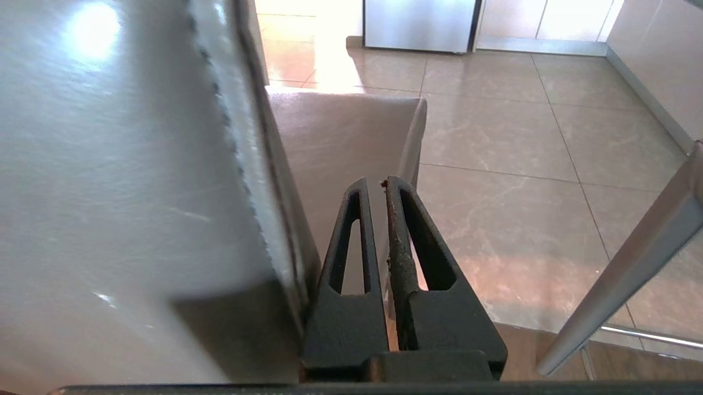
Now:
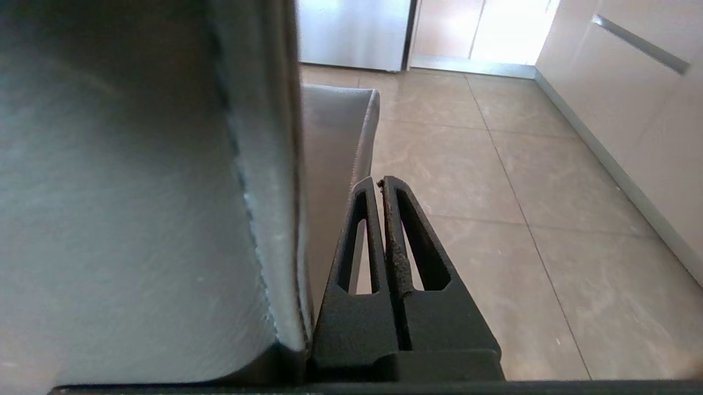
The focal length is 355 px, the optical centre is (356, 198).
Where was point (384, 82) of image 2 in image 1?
[450, 62]
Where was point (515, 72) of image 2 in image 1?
[585, 50]
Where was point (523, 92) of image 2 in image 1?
[592, 69]
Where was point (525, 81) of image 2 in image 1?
[596, 58]
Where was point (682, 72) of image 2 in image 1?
out of view
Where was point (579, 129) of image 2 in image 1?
[647, 101]
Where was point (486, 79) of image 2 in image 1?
[553, 58]
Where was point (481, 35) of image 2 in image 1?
[549, 15]
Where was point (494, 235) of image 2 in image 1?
[546, 189]
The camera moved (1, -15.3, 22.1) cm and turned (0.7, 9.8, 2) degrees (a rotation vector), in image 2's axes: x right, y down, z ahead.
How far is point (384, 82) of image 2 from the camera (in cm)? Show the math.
Same point in image 1: (450, 62)
Lens distortion: small
Without the rotation = (450, 62) rotated by (-0.7, -9.8, -2) degrees = (382, 69)
Parallax in y = 69 - 82 = -13 px
Pixels from centre = 69 - 198 = -129 px
Depth = (focal length * move down - pixels from centre * move ahead) / parallax = (355 * (-15.3) - (-129) * 22.1) / (-13) = (-5431.5 - (-2850.9)) / (-13) = -2580.6 / (-13) = 198.5 cm
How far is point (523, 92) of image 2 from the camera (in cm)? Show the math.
Same point in image 1: (592, 69)
Lens distortion: small
Without the rotation = (592, 69) rotated by (-0.7, -9.8, -2) degrees = (508, 79)
Parallax in x = 508 - 523 = -15 px
Pixels from centre = 508 - 356 = 152 px
Depth = (focal length * move right - pixels from centre * move ahead) / parallax = (355 * 1 - 152 * 22.1) / (-15) = (355 - 3359.2) / (-15) = -3004.2 / (-15) = 200.3 cm
